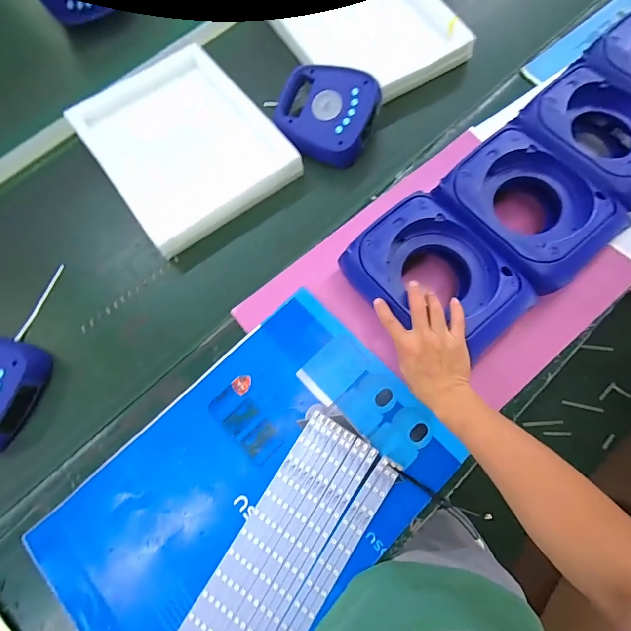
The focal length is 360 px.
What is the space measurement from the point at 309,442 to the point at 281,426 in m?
0.048

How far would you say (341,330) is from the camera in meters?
0.548

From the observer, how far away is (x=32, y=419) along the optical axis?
0.533 metres

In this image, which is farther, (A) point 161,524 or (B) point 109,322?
(B) point 109,322

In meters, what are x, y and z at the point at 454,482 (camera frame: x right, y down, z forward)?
(0.187, 0.224, 0.486)

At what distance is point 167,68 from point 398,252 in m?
0.562

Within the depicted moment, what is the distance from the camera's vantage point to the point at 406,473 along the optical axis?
1.627 feet

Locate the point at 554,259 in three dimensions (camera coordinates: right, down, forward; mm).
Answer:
(316, -73, 479)

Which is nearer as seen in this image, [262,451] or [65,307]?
[262,451]

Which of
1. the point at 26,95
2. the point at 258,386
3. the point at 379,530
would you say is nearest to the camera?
the point at 379,530

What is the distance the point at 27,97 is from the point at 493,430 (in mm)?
1274

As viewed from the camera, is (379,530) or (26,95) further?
(26,95)

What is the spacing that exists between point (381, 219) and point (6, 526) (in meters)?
0.648

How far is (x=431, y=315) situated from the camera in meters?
0.446

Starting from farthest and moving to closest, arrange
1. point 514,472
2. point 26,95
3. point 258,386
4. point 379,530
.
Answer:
point 26,95, point 258,386, point 379,530, point 514,472

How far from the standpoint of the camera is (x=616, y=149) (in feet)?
1.922

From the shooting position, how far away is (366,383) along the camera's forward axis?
53.2 centimetres

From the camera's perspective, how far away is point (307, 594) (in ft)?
1.489

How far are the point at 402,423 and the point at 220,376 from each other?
272mm

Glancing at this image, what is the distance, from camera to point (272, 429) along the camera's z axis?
1.704ft

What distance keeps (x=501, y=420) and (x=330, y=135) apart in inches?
19.85

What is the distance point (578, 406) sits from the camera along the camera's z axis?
3.897ft

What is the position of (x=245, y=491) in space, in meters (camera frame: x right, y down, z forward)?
(-0.095, 0.239, 0.492)
